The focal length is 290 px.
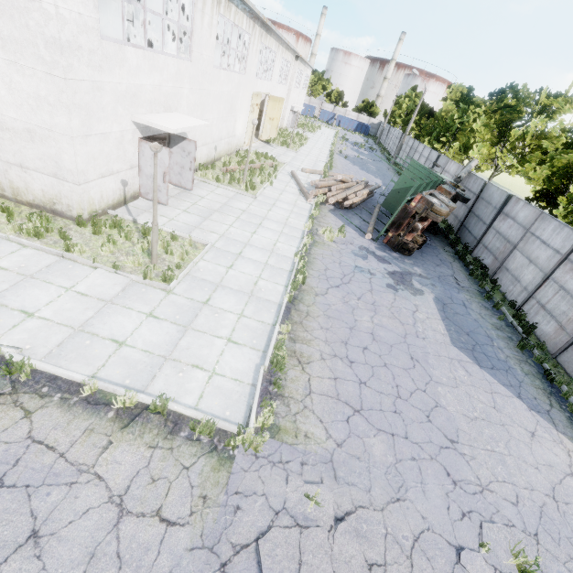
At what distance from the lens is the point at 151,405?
510cm

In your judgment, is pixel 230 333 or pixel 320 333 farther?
pixel 320 333

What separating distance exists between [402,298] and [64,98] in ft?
38.7

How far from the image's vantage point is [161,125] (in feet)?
32.5

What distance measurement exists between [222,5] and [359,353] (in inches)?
651

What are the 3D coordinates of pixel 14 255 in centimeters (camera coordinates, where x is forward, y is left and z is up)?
(751, 691, 78)

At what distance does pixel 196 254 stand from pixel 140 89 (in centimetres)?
593

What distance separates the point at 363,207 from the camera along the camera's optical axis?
771 inches

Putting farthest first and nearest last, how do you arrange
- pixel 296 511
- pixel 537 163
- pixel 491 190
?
pixel 537 163
pixel 491 190
pixel 296 511

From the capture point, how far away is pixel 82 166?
863cm

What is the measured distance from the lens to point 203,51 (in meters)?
13.2

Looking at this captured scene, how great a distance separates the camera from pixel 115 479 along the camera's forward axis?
4348 millimetres

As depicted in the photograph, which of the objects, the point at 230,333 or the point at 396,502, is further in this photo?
the point at 230,333

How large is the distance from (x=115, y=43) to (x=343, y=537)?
12.8 m

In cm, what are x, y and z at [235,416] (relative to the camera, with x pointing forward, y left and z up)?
(561, 97, -250)

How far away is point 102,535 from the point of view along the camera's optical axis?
3.86 m

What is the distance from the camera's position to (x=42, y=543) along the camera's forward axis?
12.0 ft

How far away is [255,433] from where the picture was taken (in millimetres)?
5458

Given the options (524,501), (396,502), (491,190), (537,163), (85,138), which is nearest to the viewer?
(396,502)

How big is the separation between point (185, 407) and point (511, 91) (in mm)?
29559

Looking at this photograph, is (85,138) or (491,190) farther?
(491,190)

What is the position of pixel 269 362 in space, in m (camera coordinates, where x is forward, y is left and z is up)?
(6.88, 0.39, -1.80)

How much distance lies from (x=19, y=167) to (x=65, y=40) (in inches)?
154
